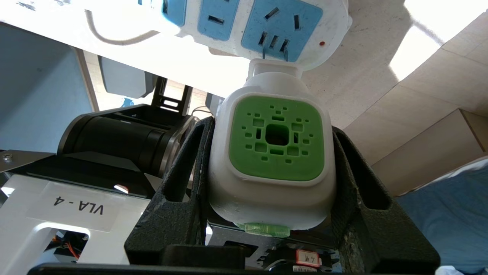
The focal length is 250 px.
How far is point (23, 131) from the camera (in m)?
0.88
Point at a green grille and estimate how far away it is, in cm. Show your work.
Pixel: (276, 134)
Endpoints: (231, 132), (323, 144)
Size in pixels = √((323 - 231)² + (144 - 132)²) = 93 px
Physical size ≈ 3.8 cm
Depth = focal length · physical size / size in pixels = 250 · 3.8 / 93 = 10.2 cm
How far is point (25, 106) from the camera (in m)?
0.87
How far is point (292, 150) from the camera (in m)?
0.10
